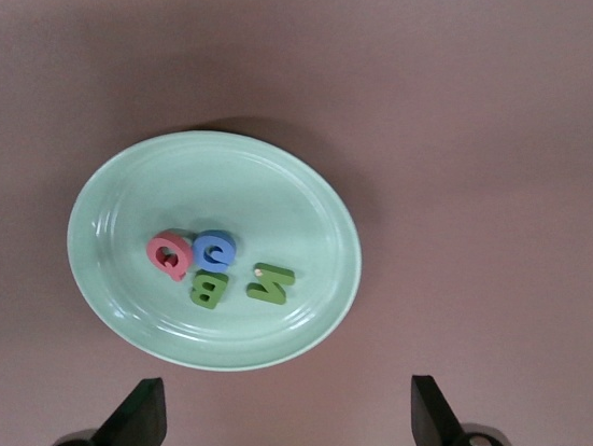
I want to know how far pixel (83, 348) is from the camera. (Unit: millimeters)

That's 364mm.

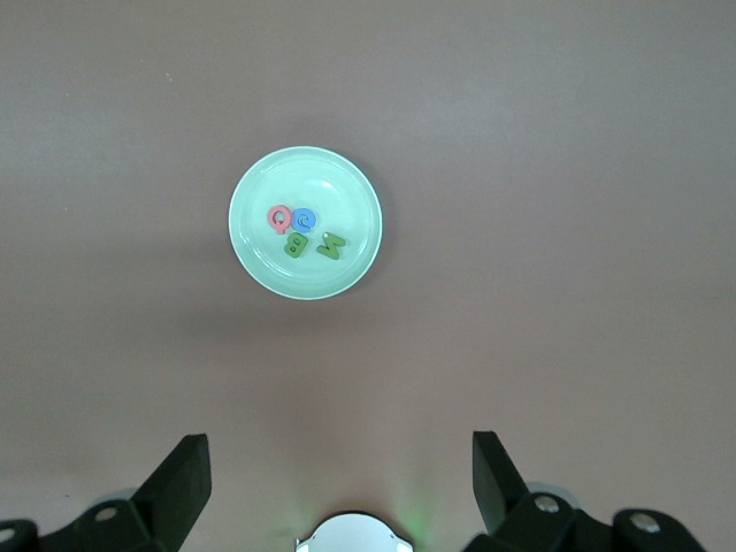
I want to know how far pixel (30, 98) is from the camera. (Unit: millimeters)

That's 566mm.

